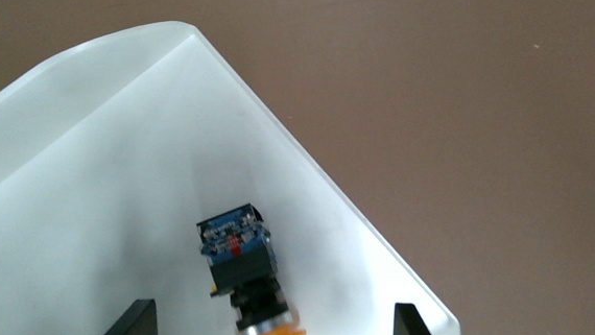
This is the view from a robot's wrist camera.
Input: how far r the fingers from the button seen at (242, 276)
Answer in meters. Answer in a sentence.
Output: The button seen at (242, 276) is 0.061 m away.
